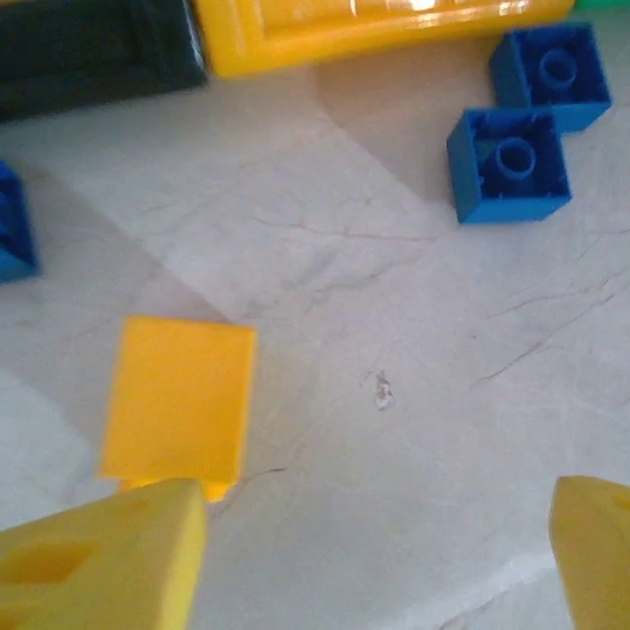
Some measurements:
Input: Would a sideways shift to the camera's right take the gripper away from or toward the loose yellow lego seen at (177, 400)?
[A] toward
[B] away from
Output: [B]
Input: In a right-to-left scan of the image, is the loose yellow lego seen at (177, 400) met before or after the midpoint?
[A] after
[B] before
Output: [A]
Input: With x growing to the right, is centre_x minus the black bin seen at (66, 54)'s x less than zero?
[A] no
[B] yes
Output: [A]
